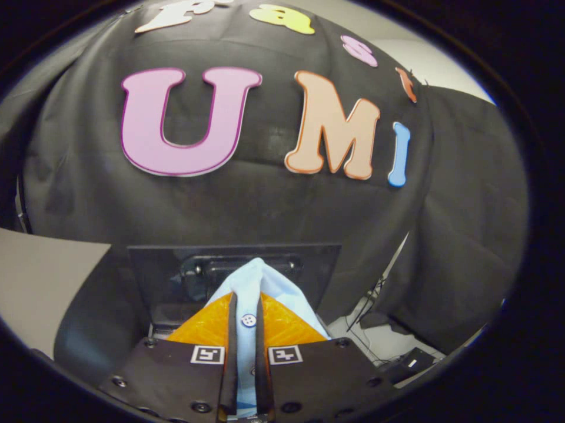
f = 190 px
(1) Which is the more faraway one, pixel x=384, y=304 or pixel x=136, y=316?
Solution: Pixel x=384, y=304 is the more distant one.
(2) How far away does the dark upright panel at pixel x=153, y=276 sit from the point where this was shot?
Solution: The camera is 222mm from the dark upright panel at pixel x=153, y=276.
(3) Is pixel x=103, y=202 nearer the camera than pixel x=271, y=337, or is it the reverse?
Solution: Going with pixel x=271, y=337.
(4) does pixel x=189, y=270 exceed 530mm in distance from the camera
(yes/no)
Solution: No
